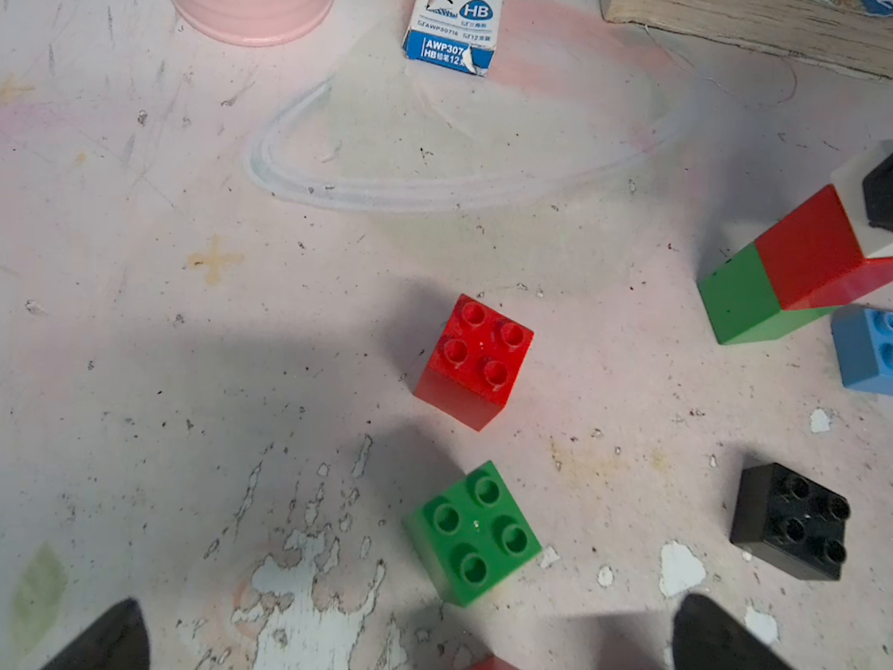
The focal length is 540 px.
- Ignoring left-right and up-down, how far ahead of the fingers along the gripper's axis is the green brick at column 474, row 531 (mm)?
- 63 mm
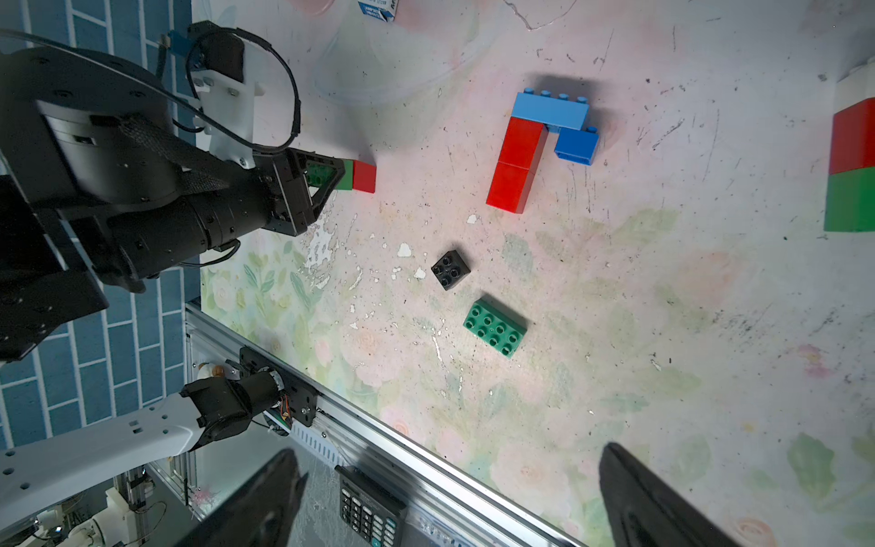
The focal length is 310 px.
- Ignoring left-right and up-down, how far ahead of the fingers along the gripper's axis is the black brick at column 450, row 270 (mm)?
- 258 mm
